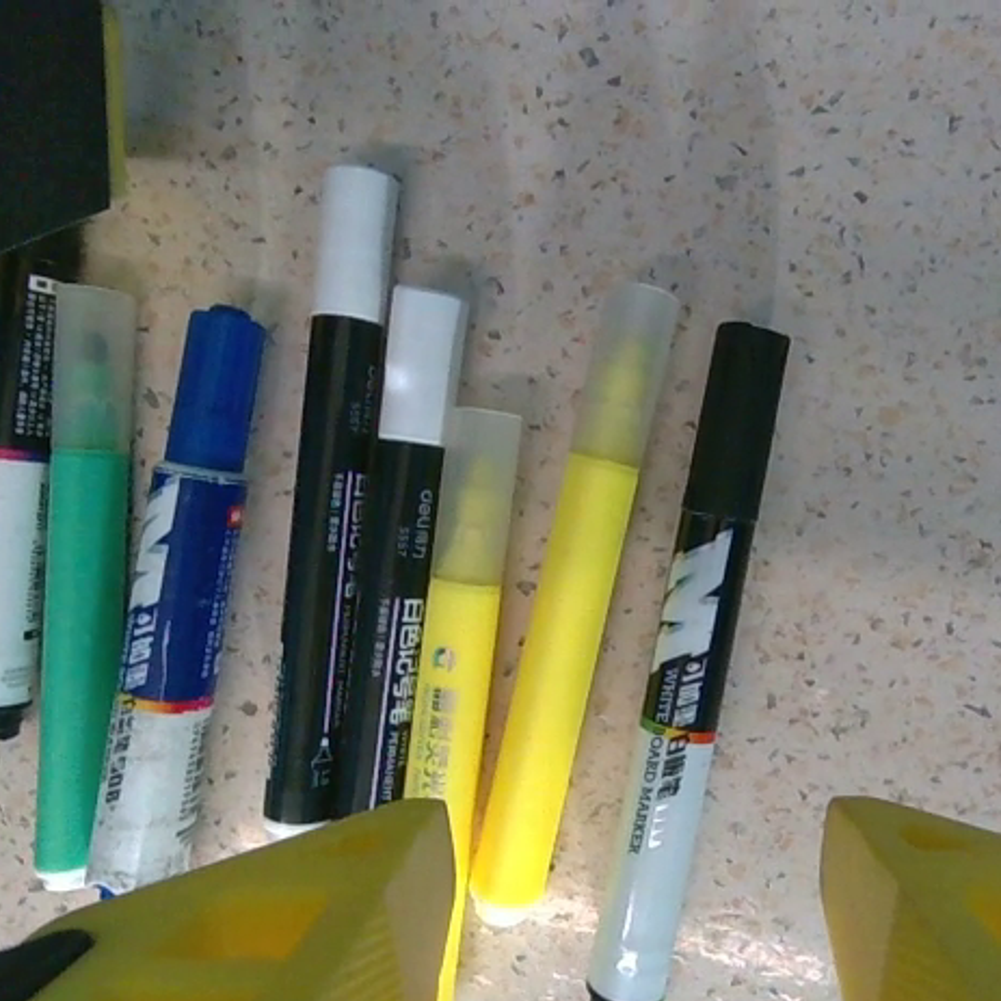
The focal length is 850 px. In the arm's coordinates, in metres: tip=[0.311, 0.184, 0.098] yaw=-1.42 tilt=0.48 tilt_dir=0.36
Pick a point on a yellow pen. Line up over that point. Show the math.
Yellow pen: at (483, 437)
Going straight down, the gripper lands at: (676, 710)
Offset right in the picture ≈ -0.038 m
Offset up in the picture ≈ 0.054 m
Picture right, in the arm's axes = (cos(yaw), sin(yaw)) = (cos(-1.42), sin(-1.42)) = (0.150, -0.989)
Picture up, in the arm's axes = (-sin(yaw), cos(yaw)) = (0.989, 0.150)
Move = offset right × picture right + offset up × picture up = -0.038 × (0.150, -0.989) + 0.054 × (0.989, 0.150) = (0.048, 0.046) m
New position = tip + move = (0.311, 0.184) + (0.048, 0.046) = (0.359, 0.230) m
Distance to move = √(0.048² + 0.046²) = 0.066 m
Lined up before the move (within 0.02 m)? 0.066 ≥ 0.02, so no
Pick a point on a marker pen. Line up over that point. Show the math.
Marker pen: at (656, 837)
Going straight down, the gripper lands at: (676, 710)
Offset right in the picture ≈ -0.004 m
Offset up in the picture ≈ -0.026 m
Picture right, in the arm's axes = (cos(yaw), sin(yaw)) = (cos(-1.42), sin(-1.42)) = (0.150, -0.989)
Picture up, in the arm's axes = (-sin(yaw), cos(yaw)) = (0.989, 0.150)
Move = offset right × picture right + offset up × picture up = -0.004 × (0.150, -0.989) + (-0.026) × (0.989, 0.150) = (-0.026, 0.000) m
New position = tip + move = (0.311, 0.184) + (-0.026, 0.000) = (0.285, 0.184) m
Distance to move = √((-0.026)² + 0.000²) = 0.026 m
Lined up before the move (within 0.02 m)? 0.026 ≥ 0.02, so no
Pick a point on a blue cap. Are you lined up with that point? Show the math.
Blue cap: at (210, 431)
Going straight down, the gripper lands at: (676, 710)
Offset right in the picture ≈ -0.097 m
Offset up in the picture ≈ 0.057 m
Picture right, in the arm's axes = (cos(yaw), sin(yaw)) = (cos(-1.42), sin(-1.42)) = (0.150, -0.989)
Picture up, in the arm's axes = (-sin(yaw), cos(yaw)) = (0.989, 0.150)
Move = offset right × picture right + offset up × picture up = -0.097 × (0.150, -0.989) + 0.057 × (0.989, 0.150) = (0.042, 0.104) m
New position = tip + move = (0.311, 0.184) + (0.042, 0.104) = (0.353, 0.288) m
Distance to move = √(0.042² + 0.104²) = 0.112 m
Lined up (within 0.02 m)? 0.112 ≥ 0.02, so no
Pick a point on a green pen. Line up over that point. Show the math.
Green pen: at (94, 340)
Going straight down, the gripper lands at: (676, 710)
Offset right in the picture ≈ -0.126 m
Offset up in the picture ≈ 0.079 m
Picture right, in the arm's axes = (cos(yaw), sin(yaw)) = (cos(-1.42), sin(-1.42)) = (0.150, -0.989)
Picture up, in the arm's axes = (-sin(yaw), cos(yaw)) = (0.989, 0.150)
Move = offset right × picture right + offset up × picture up = -0.126 × (0.150, -0.989) + 0.079 × (0.989, 0.150) = (0.059, 0.136) m
New position = tip + move = (0.311, 0.184) + (0.059, 0.136) = (0.370, 0.320) m
Distance to move = √(0.059² + 0.136²) = 0.148 m
Lined up before the move (within 0.02 m)? 0.148 ≥ 0.02, so no
